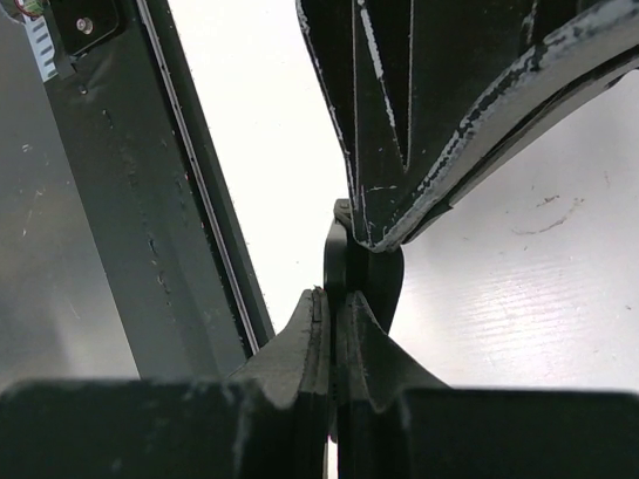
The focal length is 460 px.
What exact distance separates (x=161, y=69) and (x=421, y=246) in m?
0.269

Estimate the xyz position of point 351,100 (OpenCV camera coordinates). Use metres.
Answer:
(0.009, -0.038, 0.123)

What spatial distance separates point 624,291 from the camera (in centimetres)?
28.3

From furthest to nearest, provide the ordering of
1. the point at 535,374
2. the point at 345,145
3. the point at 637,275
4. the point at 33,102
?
1. the point at 33,102
2. the point at 535,374
3. the point at 637,275
4. the point at 345,145

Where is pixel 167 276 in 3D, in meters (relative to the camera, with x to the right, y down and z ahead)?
(-0.139, 0.034, 0.424)

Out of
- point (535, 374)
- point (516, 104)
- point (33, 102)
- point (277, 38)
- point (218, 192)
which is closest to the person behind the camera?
point (516, 104)

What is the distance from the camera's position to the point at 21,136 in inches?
18.33

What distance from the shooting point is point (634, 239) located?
276 mm

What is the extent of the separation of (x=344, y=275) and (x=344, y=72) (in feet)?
0.194

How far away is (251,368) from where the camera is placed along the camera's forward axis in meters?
0.080

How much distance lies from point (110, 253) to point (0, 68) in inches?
8.60

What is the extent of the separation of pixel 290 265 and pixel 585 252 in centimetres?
21.4

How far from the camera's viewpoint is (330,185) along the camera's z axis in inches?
13.72

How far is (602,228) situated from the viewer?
0.283 m

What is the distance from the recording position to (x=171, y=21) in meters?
0.379

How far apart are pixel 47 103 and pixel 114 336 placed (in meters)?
0.236

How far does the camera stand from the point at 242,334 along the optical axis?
0.406 meters

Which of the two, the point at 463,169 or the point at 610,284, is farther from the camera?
the point at 610,284

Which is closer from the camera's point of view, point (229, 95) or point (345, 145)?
point (345, 145)

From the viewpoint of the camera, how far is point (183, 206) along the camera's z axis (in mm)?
405

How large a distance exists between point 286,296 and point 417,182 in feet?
0.912

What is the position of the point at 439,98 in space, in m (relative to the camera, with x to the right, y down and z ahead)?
(0.027, -0.031, 0.100)

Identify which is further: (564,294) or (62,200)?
(62,200)
